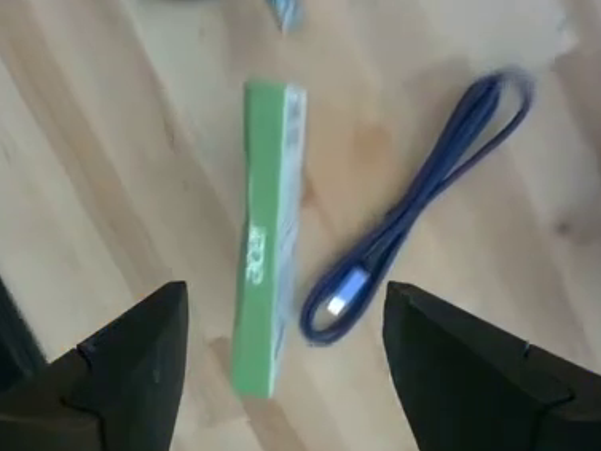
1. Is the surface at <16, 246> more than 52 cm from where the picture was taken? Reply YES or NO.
NO
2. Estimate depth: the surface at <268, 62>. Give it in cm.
24.8 cm
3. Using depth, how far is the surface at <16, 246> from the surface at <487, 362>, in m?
0.274 m
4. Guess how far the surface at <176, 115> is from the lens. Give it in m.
0.256 m
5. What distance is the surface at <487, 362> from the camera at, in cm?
7.5 cm
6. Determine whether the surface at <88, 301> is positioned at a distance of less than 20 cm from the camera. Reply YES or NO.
NO
